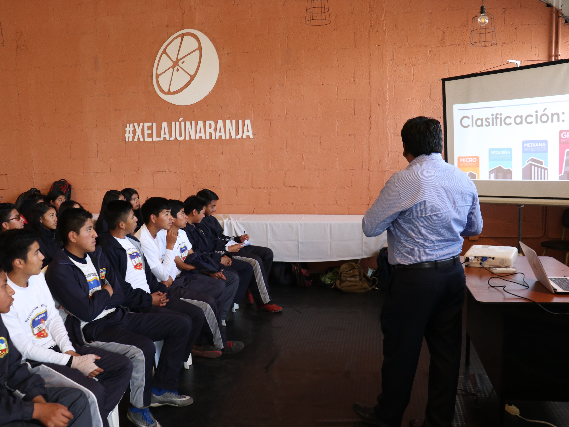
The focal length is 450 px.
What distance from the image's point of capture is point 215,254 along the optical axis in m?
3.53

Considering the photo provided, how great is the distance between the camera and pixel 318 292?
449 cm

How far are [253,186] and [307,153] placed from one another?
0.71 metres

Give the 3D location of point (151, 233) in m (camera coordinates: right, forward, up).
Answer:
(-0.92, 3.11, -0.14)

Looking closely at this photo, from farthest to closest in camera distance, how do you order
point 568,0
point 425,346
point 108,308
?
point 568,0, point 425,346, point 108,308

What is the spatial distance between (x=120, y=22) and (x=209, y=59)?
1.21 metres

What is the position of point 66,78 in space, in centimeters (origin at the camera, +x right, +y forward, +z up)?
(-265, 549, 165)

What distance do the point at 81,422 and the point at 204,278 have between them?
5.52 ft

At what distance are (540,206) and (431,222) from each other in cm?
318

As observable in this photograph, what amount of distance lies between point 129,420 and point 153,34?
14.3 feet

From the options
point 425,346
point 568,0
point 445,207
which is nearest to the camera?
point 445,207

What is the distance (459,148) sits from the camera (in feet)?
14.2

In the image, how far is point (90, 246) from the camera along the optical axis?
2.26 m

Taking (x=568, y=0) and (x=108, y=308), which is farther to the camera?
(x=568, y=0)

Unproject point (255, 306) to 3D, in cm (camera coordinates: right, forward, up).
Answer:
(-26, 411, -84)

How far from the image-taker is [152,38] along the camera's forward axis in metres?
5.24

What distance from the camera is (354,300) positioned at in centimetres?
420

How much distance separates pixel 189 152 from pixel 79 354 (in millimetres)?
3522

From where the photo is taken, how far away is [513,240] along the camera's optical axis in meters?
4.61

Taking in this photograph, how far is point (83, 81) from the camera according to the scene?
215 inches

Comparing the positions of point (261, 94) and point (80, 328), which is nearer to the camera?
point (80, 328)

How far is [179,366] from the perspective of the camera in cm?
249

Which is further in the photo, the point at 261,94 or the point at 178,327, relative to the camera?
the point at 261,94
